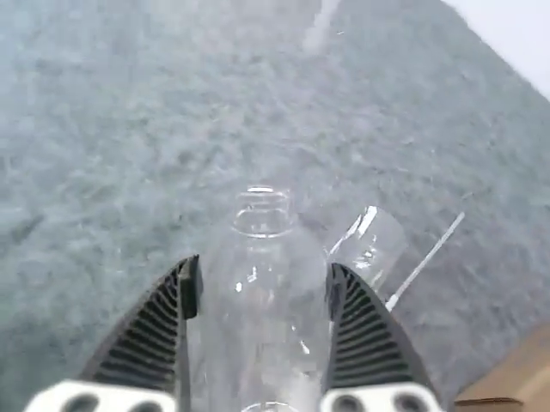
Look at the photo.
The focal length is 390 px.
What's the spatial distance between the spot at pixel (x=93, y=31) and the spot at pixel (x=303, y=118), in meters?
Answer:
~0.175 meters
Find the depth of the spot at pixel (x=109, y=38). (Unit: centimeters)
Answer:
~29.9 centimeters
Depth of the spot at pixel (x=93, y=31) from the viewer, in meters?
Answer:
~0.299 meters
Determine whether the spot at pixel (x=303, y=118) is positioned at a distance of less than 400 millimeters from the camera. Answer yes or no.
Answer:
yes
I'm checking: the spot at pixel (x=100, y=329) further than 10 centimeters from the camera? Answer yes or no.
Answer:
yes
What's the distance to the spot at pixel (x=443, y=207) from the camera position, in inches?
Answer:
~11.5 inches
